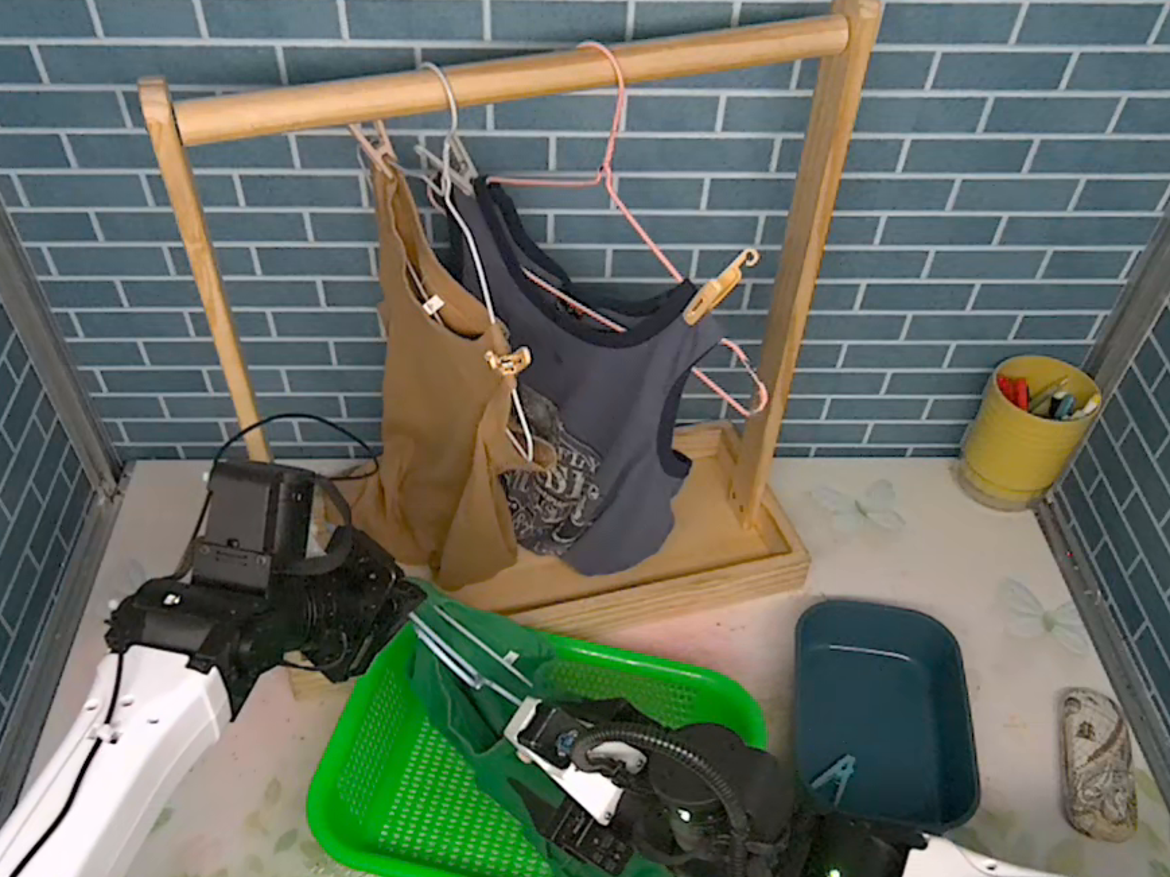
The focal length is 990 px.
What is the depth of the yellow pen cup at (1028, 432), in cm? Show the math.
Edges: (1001, 506), (1054, 357)
Real size ≈ 17.9 cm
Size in pixels = √((1054 - 1001)² + (506 - 357)²) = 158 px
Distance = focal length · real size / size in pixels = 990 · 17.9 / 158 = 112.2 cm
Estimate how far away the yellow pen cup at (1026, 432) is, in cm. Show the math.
Edges: (972, 413), (1080, 451)
Real size ≈ 13.3 cm
Size in pixels = √((1080 - 972)² + (451 - 413)²) = 114 px
Distance = focal length · real size / size in pixels = 990 · 13.3 / 114 = 115.5 cm
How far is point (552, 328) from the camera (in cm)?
91.7
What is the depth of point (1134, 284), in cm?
106.1
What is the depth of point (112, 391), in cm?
117.8
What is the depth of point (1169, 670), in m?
1.051
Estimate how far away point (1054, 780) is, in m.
0.969
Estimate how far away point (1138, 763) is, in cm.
99.0
